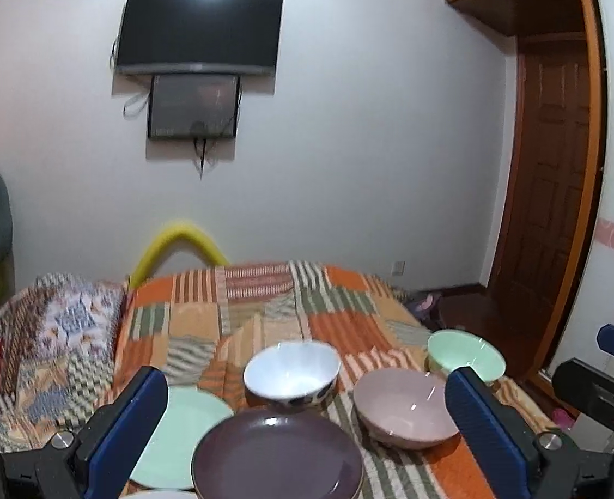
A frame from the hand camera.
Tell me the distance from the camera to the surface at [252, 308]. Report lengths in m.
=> Around 0.80 m.
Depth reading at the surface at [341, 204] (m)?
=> Roughly 1.77 m.
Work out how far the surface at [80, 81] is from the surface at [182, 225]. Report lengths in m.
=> About 0.87 m, straight-line.
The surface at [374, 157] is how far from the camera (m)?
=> The camera is 1.76 m from the surface at [374, 157].
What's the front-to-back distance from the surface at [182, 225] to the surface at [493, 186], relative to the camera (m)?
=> The surface at [493, 186] is 0.70 m farther back.
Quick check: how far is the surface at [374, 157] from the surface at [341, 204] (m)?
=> Best guess: 0.32 m.
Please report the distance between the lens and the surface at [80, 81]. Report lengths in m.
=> About 1.12 m from the camera.
